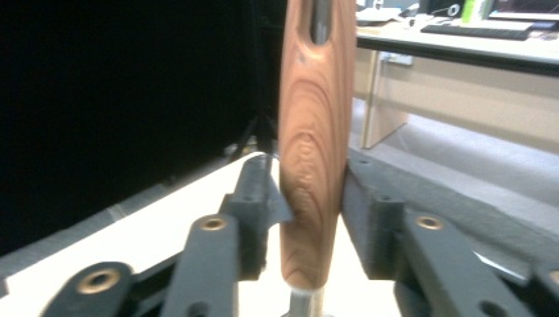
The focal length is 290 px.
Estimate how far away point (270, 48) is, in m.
1.448
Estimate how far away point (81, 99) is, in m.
1.089
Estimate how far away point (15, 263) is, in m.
1.200
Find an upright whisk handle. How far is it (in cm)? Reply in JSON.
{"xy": [313, 152], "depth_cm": 9.1}
